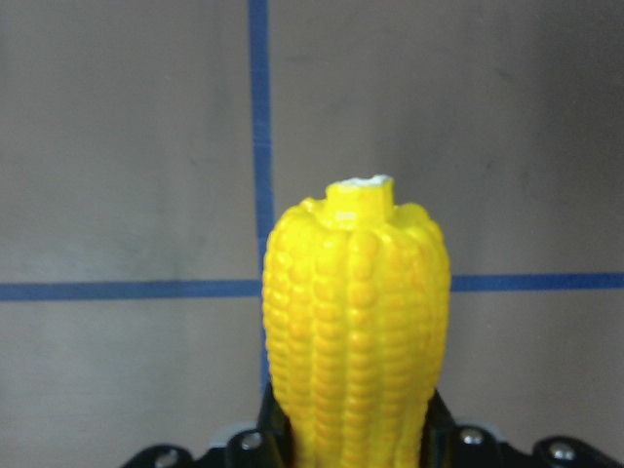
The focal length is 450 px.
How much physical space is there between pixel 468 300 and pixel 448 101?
109 mm

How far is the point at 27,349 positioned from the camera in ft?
0.787

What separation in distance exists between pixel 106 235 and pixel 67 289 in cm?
3.6

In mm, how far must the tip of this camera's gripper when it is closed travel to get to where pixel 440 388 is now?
122

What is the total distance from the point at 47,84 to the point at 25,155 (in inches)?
1.44

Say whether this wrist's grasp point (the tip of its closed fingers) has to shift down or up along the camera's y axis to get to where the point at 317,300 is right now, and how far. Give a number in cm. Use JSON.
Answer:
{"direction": "up", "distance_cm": 4.2}

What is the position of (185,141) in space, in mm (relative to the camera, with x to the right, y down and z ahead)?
(-64, -47, 227)

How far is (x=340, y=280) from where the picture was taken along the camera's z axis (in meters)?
0.106

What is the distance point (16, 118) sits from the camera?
0.219 metres

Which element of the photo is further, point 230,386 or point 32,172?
point 230,386

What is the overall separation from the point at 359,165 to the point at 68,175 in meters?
0.147

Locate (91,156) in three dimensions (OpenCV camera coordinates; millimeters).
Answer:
(-110, -39, 225)

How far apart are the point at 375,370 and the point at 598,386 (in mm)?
230

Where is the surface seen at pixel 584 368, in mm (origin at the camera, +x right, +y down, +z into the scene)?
(160, 78, 266)

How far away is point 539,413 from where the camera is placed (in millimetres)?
269

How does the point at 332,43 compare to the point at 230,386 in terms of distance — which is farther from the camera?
the point at 230,386

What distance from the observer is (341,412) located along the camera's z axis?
11.5cm

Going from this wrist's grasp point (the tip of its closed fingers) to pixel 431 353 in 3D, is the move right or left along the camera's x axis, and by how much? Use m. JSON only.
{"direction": "right", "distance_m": 0.018}

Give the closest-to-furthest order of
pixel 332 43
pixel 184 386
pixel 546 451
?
pixel 546 451
pixel 332 43
pixel 184 386

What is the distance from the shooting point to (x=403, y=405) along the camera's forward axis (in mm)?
116

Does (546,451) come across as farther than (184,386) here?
No

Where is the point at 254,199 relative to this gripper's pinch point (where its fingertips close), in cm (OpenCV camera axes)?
(-4.2, -7.7, 7.4)

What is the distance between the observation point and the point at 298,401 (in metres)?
0.118

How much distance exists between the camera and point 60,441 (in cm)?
25.0

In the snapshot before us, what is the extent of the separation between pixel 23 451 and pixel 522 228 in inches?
11.91

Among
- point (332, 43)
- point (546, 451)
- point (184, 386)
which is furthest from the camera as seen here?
point (184, 386)

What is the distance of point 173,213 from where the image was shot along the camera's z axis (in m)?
0.233
